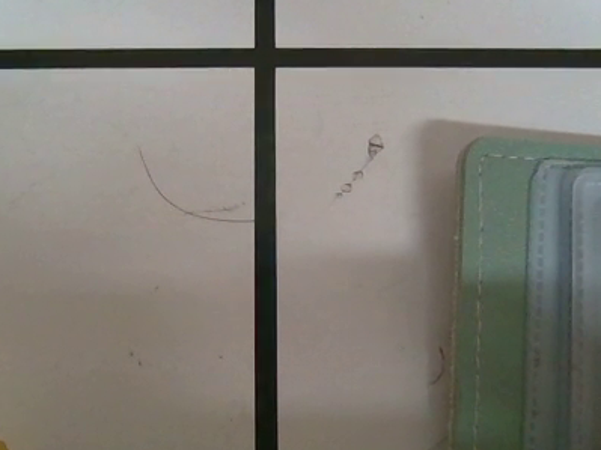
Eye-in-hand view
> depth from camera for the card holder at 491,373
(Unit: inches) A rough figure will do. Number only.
4
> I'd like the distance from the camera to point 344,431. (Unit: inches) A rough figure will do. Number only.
4
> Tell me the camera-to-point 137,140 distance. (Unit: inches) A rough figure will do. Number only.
4
